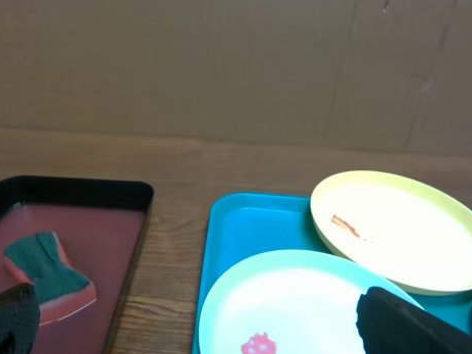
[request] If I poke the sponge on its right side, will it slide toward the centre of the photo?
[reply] no
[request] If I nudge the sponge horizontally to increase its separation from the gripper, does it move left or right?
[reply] left
